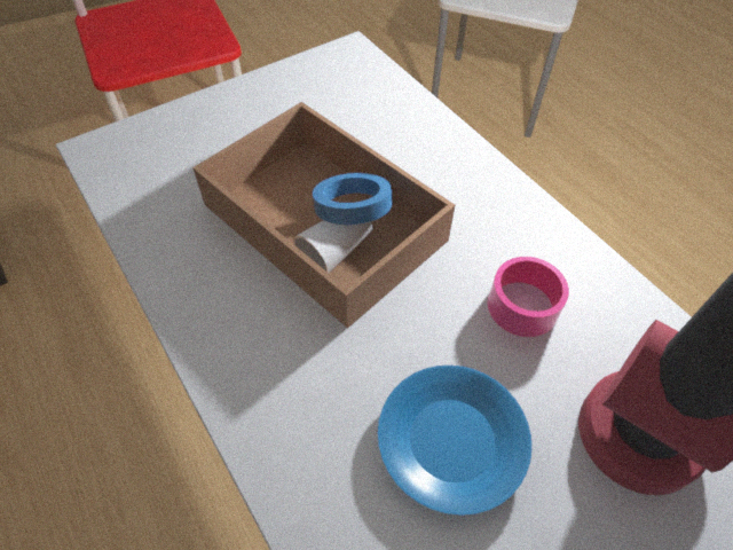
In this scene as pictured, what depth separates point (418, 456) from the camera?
638 mm

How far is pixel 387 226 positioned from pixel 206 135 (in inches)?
13.71

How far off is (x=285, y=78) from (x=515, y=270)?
55.7 centimetres

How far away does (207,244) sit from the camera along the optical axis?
81.5 cm

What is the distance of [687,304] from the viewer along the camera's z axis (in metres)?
1.78

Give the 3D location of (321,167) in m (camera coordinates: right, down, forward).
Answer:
(-0.070, -0.165, 0.901)

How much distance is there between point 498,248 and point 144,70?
1.33 meters

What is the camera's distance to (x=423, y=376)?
2.225 feet

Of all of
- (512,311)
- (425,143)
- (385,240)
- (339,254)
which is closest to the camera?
(512,311)

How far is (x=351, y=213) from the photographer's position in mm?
736

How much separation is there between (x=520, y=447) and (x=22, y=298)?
1.68 metres

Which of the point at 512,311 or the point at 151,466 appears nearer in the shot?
the point at 512,311

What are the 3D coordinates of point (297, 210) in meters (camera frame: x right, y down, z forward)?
(-0.101, -0.094, 0.849)

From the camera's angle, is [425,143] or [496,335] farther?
[425,143]

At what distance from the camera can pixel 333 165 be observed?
0.90 metres

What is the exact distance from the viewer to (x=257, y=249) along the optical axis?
0.81 metres

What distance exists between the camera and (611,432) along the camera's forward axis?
0.62 meters

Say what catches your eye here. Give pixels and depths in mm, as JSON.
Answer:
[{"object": "cup", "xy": [331, 242], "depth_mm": 741}, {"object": "plate", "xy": [455, 439], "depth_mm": 650}]
